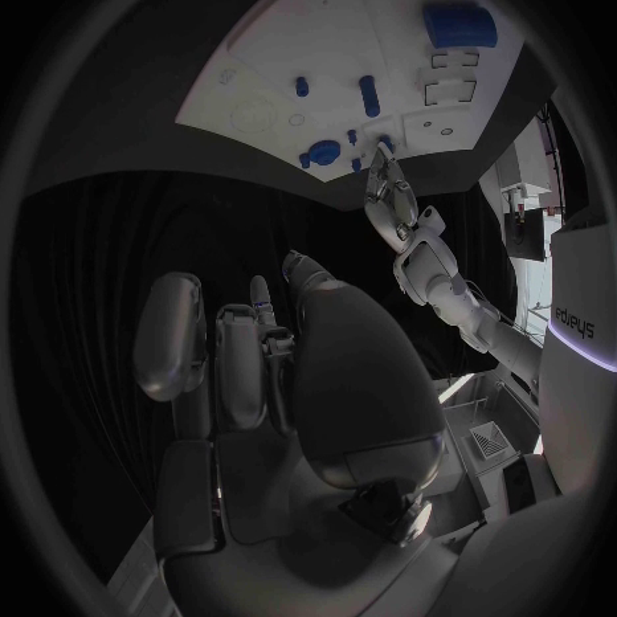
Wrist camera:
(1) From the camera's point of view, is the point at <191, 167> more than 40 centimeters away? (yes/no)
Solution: no
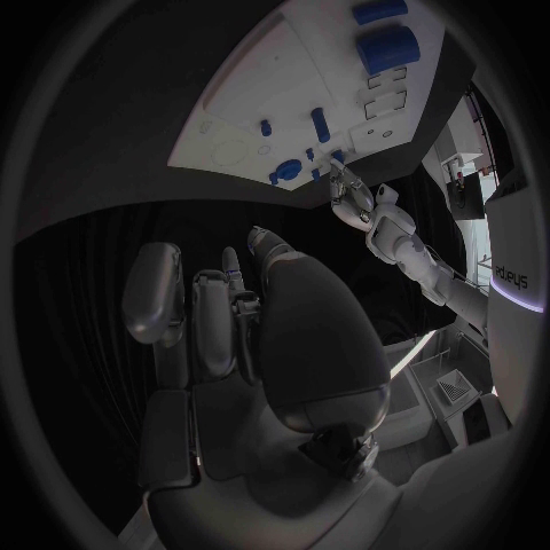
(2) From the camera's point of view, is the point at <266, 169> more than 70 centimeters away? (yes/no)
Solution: no
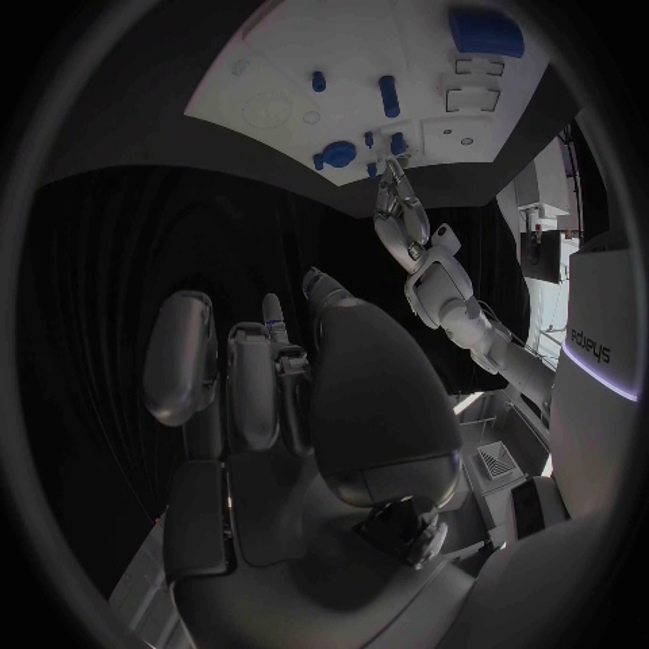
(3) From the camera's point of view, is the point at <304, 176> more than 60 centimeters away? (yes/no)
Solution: no
